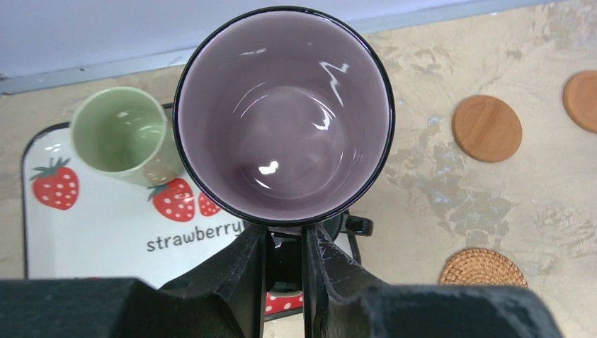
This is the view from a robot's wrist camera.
The camera sees the spot at column 336, row 149 at a depth of 15 cm.
The estimated depth of the spot at column 190, row 206 from the camera is 36 cm.
Of the spot at column 205, row 161 and the spot at column 49, row 44, the one sitting further away is the spot at column 49, row 44.
Along the camera's viewing axis, the spot at column 66, row 33 is 36 cm out.
The spot at column 350, row 67 sits 13 cm from the camera.
Relative to the camera, the spot at column 81, row 108 sits at a depth of 29 cm.
